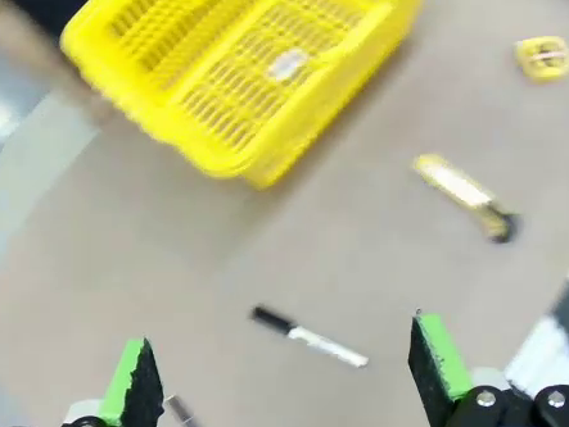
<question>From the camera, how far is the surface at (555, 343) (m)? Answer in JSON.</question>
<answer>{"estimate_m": 0.59}</answer>
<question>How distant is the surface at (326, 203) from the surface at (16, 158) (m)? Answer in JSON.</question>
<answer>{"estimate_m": 1.61}</answer>
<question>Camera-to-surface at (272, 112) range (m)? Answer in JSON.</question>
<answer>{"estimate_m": 0.56}</answer>
